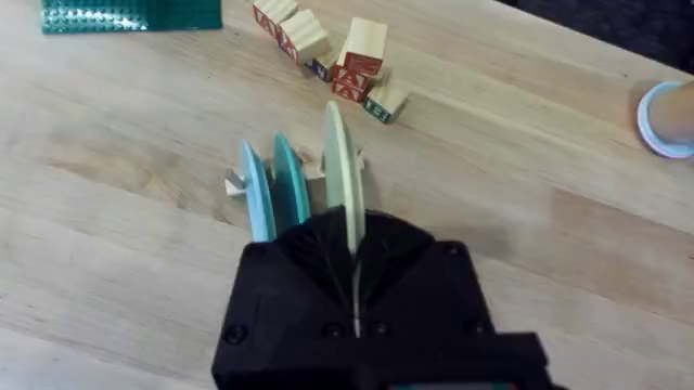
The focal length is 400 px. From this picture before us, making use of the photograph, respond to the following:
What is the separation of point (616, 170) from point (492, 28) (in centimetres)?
19.8

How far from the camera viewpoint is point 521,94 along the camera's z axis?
0.415 m

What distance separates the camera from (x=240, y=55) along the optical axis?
38.5 centimetres

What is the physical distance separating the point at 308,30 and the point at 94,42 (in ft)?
0.678

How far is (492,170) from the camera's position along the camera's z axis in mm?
398

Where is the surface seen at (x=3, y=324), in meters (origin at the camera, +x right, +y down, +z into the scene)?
(-0.286, 0.111, 0.325)

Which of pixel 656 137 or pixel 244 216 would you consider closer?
pixel 244 216

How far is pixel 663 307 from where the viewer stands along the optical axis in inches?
15.66

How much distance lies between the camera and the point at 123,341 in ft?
1.097

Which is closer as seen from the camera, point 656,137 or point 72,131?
point 72,131

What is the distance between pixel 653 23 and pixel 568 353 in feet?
5.363

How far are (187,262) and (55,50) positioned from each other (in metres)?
0.232

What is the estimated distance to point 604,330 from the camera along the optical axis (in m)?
0.387

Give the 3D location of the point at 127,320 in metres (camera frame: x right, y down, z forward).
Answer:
(-0.191, 0.112, 0.337)

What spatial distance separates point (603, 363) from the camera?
38.1 centimetres

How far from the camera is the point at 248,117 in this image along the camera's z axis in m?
0.377

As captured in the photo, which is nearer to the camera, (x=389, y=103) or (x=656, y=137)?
(x=389, y=103)

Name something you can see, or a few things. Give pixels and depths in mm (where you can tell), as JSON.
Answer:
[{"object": "teal plate", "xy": [287, 185], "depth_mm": 275}, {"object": "light blue plate", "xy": [252, 194]}]
